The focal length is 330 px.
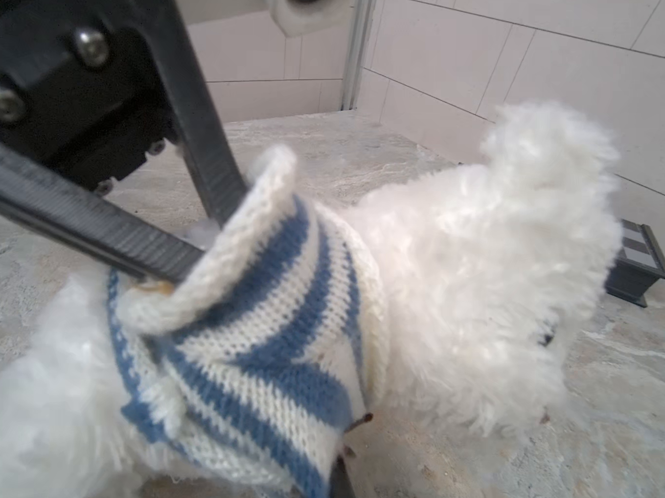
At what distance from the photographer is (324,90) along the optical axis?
2.594 feet

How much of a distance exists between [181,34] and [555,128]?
0.347 ft

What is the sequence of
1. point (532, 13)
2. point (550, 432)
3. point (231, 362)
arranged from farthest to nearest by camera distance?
point (532, 13) → point (550, 432) → point (231, 362)

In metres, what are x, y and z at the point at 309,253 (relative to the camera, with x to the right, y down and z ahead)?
(-0.006, 0.002, 0.077)

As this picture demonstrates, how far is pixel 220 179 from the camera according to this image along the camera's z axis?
0.083 metres

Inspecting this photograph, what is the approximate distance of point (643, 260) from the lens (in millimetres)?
388

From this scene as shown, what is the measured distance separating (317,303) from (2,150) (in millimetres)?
70

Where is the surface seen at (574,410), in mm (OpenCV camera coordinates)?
(192, 122, 262)

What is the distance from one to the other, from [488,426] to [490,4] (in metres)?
0.650

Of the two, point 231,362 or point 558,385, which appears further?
point 558,385

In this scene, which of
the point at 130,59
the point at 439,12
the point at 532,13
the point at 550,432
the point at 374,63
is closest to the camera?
the point at 130,59

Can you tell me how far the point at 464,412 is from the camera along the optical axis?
4.17 inches

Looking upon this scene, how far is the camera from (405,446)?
0.215 m

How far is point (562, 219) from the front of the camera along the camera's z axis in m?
0.104

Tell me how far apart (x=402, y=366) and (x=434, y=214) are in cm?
4.7

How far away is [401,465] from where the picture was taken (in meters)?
0.204

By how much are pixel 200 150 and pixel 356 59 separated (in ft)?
2.585

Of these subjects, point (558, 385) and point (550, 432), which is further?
point (550, 432)

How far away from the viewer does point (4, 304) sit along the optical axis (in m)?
0.245

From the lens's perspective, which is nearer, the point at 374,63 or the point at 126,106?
the point at 126,106

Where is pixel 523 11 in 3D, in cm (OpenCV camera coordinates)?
(27.8, -32.1, 54.4)

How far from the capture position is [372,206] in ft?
0.401
